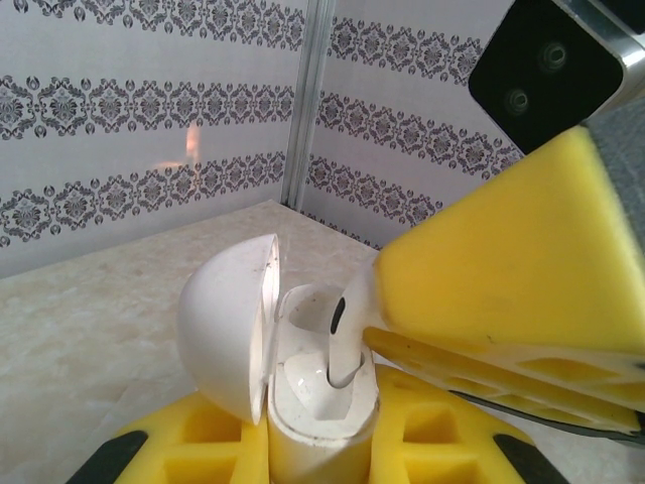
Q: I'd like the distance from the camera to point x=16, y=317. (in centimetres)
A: About 44.0 cm.
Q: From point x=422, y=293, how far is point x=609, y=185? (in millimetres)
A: About 30 mm.
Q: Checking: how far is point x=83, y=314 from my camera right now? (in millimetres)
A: About 463 mm.
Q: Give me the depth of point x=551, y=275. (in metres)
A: About 0.055 m.
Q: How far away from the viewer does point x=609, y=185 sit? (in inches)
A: About 2.1 in.
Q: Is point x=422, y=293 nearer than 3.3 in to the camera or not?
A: Yes.
